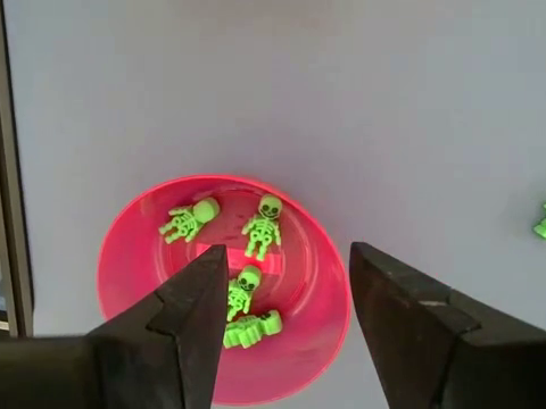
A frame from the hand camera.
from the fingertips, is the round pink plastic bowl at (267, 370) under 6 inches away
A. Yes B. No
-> A
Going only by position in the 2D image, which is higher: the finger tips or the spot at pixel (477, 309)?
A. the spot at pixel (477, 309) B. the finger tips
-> B
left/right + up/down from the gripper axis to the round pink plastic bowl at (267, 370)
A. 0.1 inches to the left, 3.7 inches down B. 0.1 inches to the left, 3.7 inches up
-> A
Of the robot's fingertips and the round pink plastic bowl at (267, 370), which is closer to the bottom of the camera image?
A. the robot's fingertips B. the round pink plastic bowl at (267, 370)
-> B
